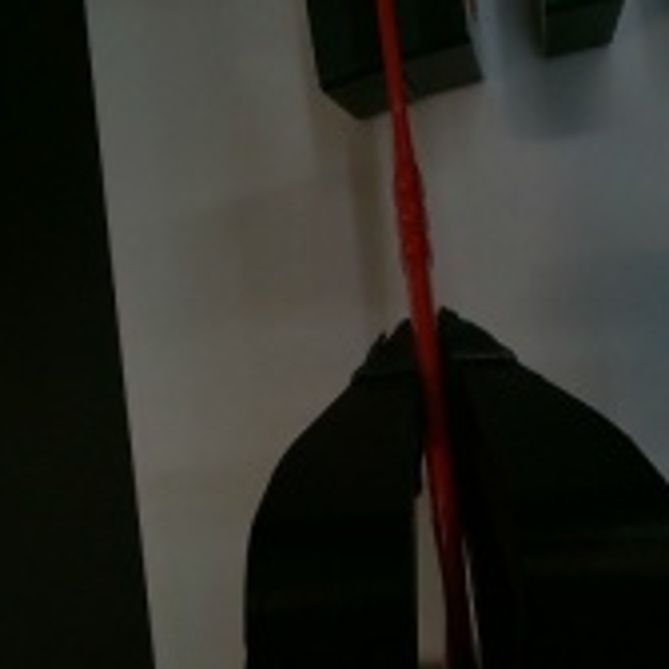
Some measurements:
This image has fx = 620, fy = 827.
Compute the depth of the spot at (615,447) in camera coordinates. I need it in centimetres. That's 8.0 cm.
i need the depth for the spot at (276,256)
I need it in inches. The depth is 8.8 in.
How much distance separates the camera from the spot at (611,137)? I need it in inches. I'd say 7.1 in.
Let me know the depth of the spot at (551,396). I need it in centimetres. About 9.5 cm from the camera.
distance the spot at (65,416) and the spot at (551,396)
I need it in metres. My estimate is 0.215 m.
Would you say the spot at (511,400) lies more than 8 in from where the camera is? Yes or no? no
